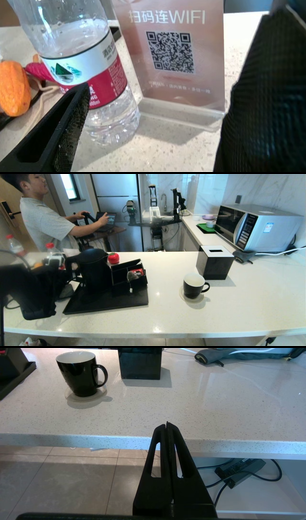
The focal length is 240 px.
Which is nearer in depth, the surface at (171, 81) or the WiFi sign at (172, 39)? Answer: The WiFi sign at (172, 39)
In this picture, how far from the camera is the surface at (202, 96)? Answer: 25.4 cm
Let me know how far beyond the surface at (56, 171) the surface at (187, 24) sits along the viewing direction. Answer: 12.1 cm
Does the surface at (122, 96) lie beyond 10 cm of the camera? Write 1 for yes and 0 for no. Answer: 1
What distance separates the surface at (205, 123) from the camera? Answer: 25.6 cm
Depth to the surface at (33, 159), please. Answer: 8.6 cm
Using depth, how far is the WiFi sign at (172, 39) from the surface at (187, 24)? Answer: 2.2 cm
